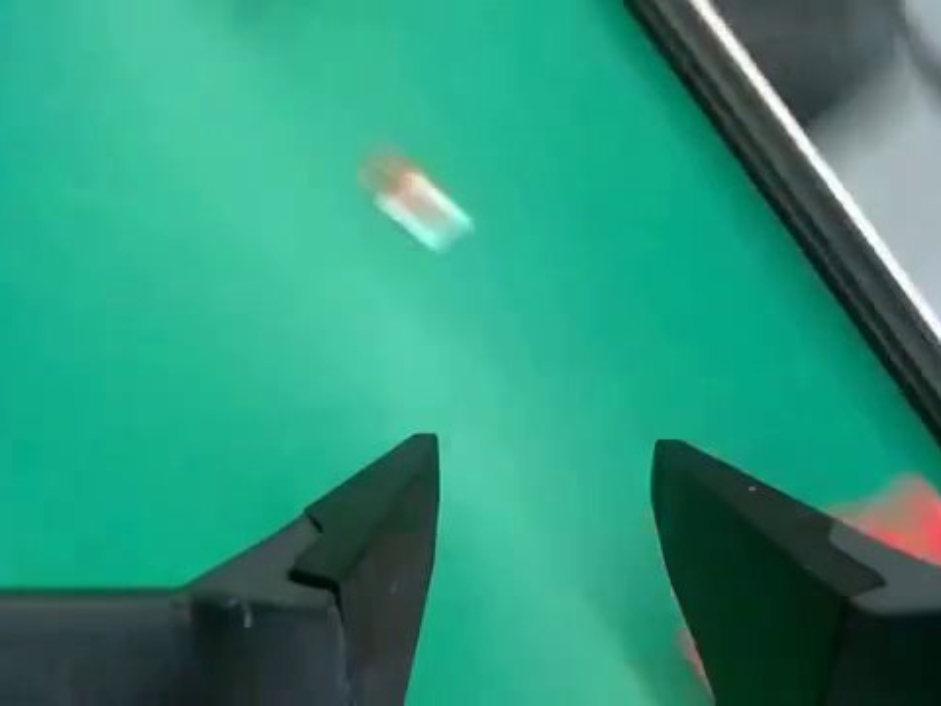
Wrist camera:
The span of the orange-red trinket along its longest direction is 5.0 centimetres.
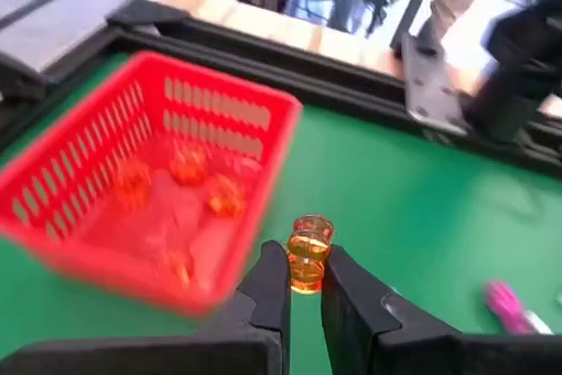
The span of the orange trinket along its longest direction is 2.3 centimetres.
